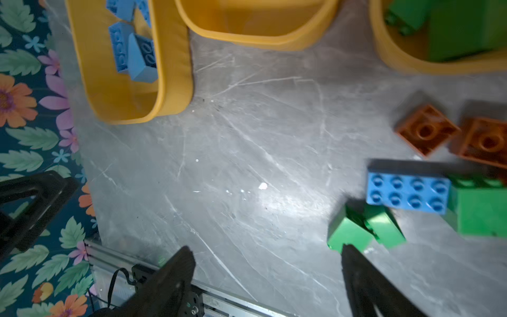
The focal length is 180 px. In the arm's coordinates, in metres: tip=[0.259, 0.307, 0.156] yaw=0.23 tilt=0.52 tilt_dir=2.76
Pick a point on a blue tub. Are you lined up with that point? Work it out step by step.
Blue tub: pixel (169, 82)
Where the gripper would land: (311, 176)
Gap right in the picture ≈ -0.161 m
Gap up in the picture ≈ 0.107 m
Picture right, in the arm's axes = (cos(yaw), sin(yaw)) = (cos(0.23), sin(0.23)) = (0.974, 0.228)
Picture up, in the arm's axes = (-sin(yaw), cos(yaw)) = (-0.228, 0.974)
Move = gap right * picture right + gap up * picture up = -0.161 * (0.974, 0.228) + 0.107 * (-0.228, 0.974) = (-0.181, 0.068) m
New position = tip + move = (0.259, 0.307) + (-0.181, 0.068) = (0.078, 0.375) m
Distance to move = sqrt((-0.181)^2 + 0.068^2) = 0.193 m
Lined up (within 0.02 m)? 0.193 >= 0.02, so no
